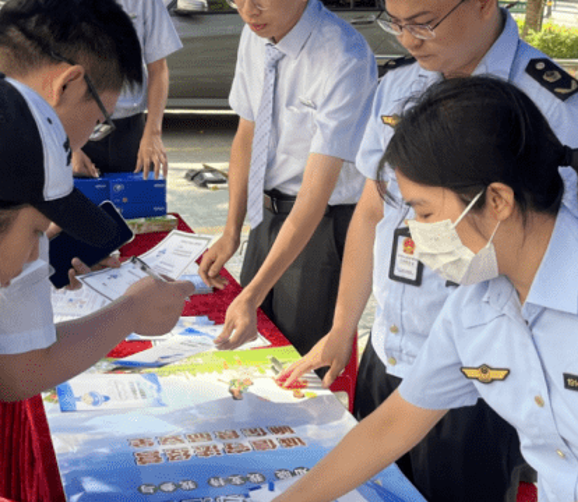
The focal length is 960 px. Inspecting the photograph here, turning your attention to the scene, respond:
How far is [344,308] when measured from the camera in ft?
7.57

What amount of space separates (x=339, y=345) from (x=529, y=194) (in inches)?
35.5

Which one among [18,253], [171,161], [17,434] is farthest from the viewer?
[171,161]

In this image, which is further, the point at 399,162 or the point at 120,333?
the point at 120,333

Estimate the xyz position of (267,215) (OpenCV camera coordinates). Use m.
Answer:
(-0.07, -0.11, 2.94)

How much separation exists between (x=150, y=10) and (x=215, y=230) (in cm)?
161

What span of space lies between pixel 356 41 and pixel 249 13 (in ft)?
1.06

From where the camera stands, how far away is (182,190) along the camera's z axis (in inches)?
265

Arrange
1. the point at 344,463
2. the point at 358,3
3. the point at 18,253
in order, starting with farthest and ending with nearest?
the point at 358,3 → the point at 344,463 → the point at 18,253

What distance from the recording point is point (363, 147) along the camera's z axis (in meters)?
2.33

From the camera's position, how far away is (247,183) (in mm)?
3048

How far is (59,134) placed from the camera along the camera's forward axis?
1.32m

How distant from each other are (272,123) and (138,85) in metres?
1.06

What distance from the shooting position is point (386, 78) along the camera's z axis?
2.39 metres

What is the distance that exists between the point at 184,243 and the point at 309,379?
3.31ft

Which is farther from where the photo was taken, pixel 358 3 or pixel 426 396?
pixel 358 3

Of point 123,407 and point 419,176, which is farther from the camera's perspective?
point 123,407

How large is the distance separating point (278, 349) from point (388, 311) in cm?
31

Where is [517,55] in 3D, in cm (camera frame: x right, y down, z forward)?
(52, -44, 214)

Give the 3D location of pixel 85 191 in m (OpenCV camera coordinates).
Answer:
(-0.68, -0.20, 3.23)

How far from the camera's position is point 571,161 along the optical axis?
1518 mm

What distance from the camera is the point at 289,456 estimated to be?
6.03ft

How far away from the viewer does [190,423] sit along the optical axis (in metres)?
1.96
